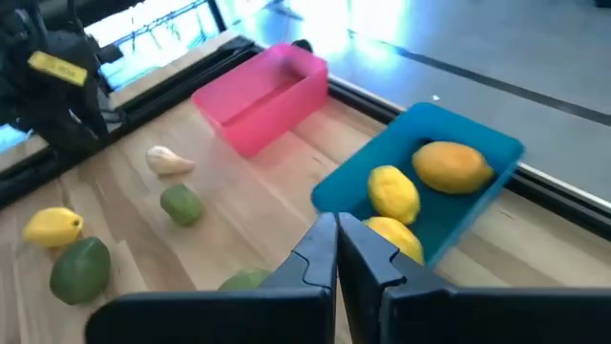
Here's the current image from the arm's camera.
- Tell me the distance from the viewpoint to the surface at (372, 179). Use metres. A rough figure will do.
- 0.3 metres
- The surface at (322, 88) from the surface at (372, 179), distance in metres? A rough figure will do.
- 0.2 metres
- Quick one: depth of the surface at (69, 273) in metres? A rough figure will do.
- 0.3 metres
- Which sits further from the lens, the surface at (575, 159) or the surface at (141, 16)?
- The surface at (141, 16)
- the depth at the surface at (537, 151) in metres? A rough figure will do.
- 1.4 metres
